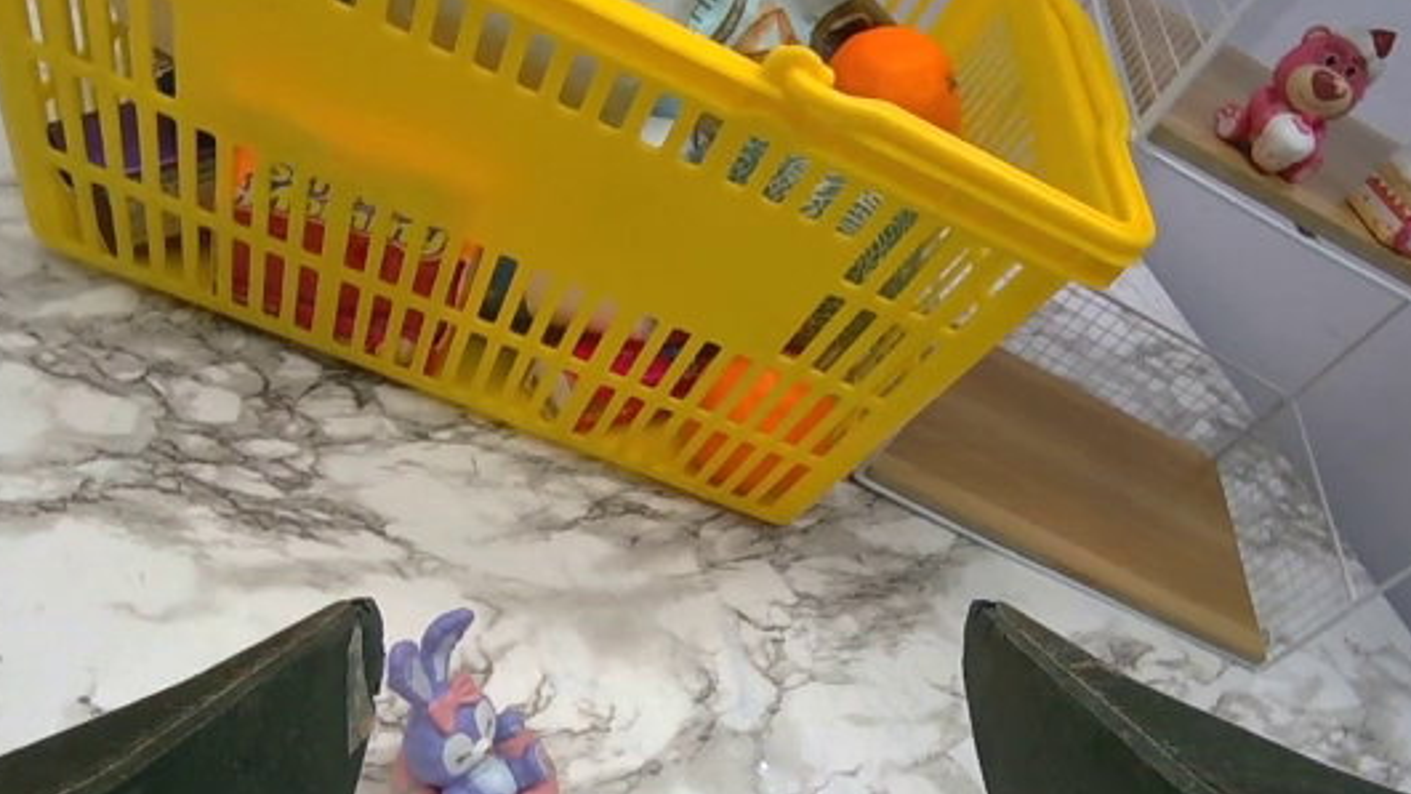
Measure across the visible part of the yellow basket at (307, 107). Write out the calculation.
True size: about 45.0 cm
Opposite edges: (22, 181), (1135, 181)
Apparent size = 1135 - 22 = 1113 px
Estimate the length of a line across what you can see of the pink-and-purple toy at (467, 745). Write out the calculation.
True size: about 5.0 cm
Opposite edges: (396, 784), (520, 717)
Apparent size = sqrt((520 - 396)^2 + (784 - 717)^2) = 141 px
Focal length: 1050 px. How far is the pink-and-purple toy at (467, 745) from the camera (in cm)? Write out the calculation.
Depth = focal length * true size / apparent size = 1050 * 5.0 / 141 = 37.2 cm
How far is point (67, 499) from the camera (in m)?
0.40
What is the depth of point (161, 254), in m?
0.45
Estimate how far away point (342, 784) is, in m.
0.14
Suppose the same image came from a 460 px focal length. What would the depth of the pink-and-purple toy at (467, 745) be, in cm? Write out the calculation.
Depth = focal length * true size / apparent size = 460 * 5.0 / 141 = 16.3 cm
